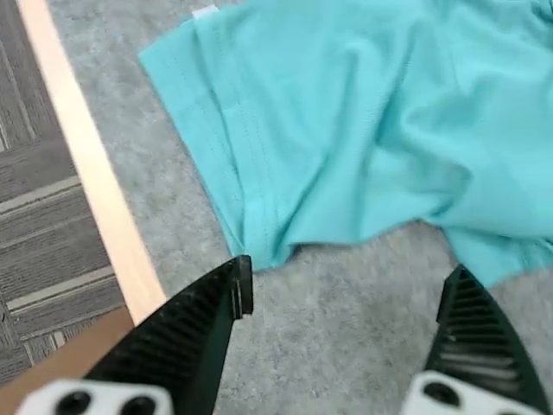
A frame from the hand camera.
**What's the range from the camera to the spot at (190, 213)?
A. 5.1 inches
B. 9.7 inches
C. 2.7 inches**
B.

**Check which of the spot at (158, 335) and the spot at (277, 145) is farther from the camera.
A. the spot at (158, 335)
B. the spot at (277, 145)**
B.

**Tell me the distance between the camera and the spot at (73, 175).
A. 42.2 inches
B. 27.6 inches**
A.

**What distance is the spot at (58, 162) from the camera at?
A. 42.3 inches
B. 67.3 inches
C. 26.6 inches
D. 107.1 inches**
A.

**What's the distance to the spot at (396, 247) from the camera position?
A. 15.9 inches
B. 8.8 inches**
B.

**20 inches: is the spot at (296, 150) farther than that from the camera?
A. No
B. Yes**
A.

